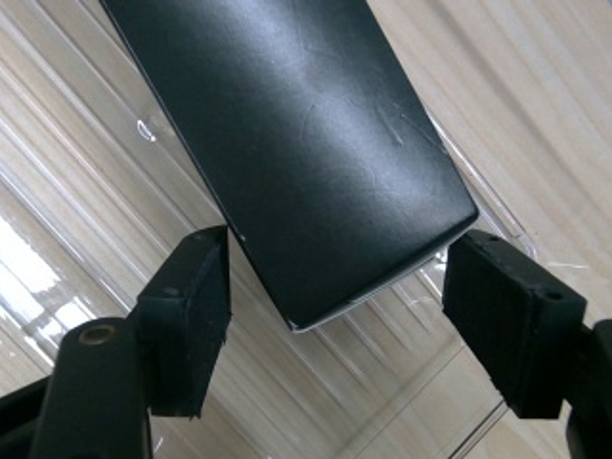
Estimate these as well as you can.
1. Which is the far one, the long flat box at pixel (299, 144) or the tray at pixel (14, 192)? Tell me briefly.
The more distant is the tray.
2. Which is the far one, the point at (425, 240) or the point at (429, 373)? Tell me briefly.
The more distant is the point at (429, 373).
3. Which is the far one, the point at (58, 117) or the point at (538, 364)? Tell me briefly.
The more distant is the point at (58, 117).
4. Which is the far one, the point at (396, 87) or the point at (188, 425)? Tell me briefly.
The more distant is the point at (188, 425).
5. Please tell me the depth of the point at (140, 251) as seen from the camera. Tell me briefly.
It's 13.4 centimetres away.
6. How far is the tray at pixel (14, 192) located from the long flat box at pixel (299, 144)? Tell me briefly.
That's roughly 9.4 centimetres.
